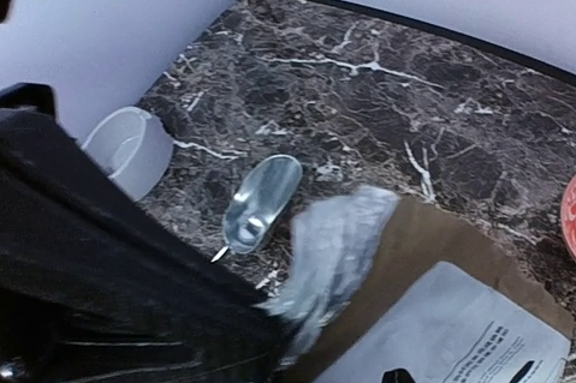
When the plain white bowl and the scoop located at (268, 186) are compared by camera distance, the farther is the plain white bowl.
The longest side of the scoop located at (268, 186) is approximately twelve centimetres.
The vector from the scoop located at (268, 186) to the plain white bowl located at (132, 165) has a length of twenty-two centimetres.
